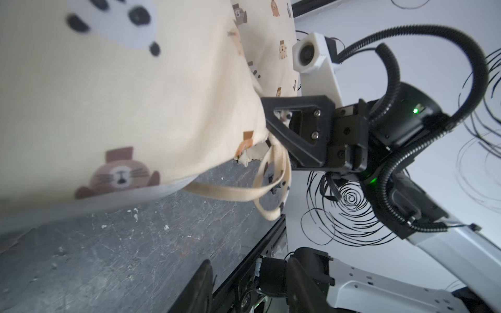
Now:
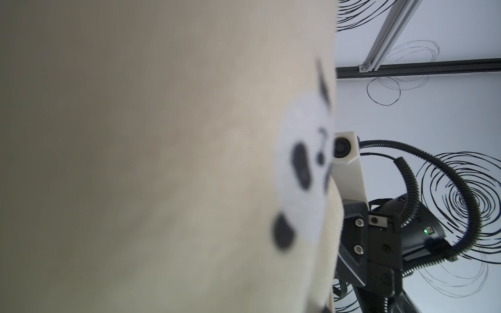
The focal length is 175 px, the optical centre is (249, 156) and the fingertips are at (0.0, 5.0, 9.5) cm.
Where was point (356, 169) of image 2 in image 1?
[326, 71]
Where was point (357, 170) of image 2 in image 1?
[327, 72]
